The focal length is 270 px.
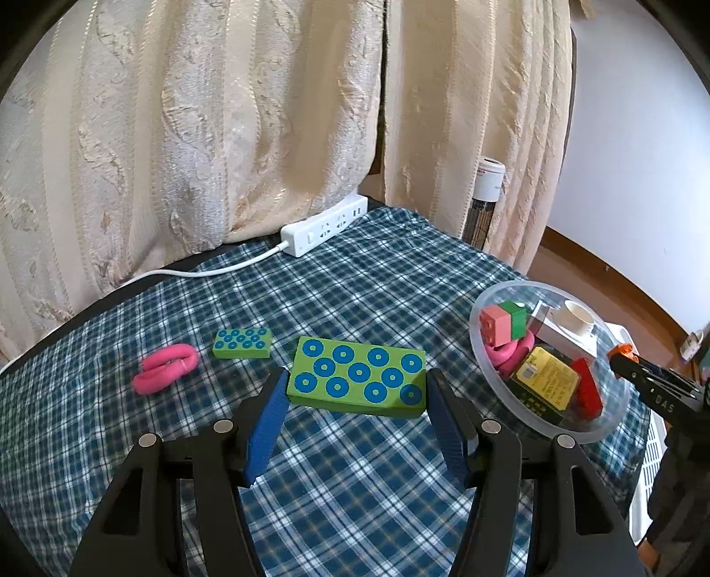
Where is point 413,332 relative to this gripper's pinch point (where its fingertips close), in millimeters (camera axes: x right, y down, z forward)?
(62, -1, 158)

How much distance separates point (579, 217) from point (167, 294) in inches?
110.81

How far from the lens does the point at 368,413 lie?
4.40 inches

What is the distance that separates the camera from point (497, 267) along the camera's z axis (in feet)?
1.273

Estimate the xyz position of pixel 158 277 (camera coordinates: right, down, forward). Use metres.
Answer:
(-0.318, -0.037, 0.355)

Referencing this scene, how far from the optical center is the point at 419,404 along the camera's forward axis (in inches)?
4.21

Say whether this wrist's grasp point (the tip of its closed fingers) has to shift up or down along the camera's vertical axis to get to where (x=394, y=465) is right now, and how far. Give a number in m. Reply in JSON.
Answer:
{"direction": "down", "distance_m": 0.094}

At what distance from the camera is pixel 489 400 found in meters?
0.224

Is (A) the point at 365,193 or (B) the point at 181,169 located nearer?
(B) the point at 181,169

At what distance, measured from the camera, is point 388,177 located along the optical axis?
21.46 inches

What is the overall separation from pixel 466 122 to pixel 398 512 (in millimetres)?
609

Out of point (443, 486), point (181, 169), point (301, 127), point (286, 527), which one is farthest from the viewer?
point (301, 127)

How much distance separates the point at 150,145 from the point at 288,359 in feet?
1.009

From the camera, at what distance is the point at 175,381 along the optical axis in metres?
0.228

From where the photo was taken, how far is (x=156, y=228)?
30.4cm

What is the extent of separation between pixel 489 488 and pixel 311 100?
0.459 metres

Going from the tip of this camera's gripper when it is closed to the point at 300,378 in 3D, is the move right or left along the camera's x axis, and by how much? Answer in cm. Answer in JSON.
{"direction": "left", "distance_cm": 2.4}

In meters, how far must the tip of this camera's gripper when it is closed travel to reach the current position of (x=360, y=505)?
0.119

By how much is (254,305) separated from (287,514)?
23.7cm

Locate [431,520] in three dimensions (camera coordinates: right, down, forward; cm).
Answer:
(5.5, 16.2, 14.7)

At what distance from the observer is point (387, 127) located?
18.04 inches

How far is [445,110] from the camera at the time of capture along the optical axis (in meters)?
0.429

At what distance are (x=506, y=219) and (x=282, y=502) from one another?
125.9cm

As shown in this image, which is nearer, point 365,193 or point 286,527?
point 286,527

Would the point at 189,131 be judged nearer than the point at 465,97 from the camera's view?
Yes

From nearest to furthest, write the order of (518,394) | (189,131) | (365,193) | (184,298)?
(518,394), (189,131), (184,298), (365,193)

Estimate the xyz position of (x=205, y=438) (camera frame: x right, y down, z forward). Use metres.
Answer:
(-0.045, 0.041, 0.066)
